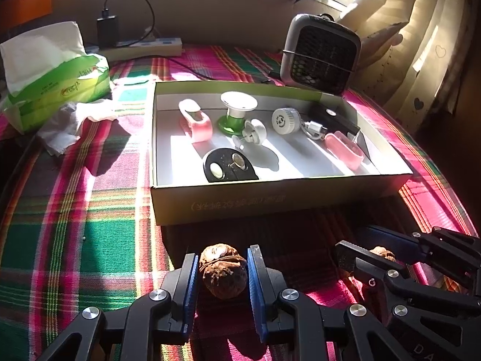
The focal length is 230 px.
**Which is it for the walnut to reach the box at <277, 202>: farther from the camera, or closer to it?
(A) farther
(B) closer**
A

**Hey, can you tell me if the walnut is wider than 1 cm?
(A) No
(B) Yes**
B

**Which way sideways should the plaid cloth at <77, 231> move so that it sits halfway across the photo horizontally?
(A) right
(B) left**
A

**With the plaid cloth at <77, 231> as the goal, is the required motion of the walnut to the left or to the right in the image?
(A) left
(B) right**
A

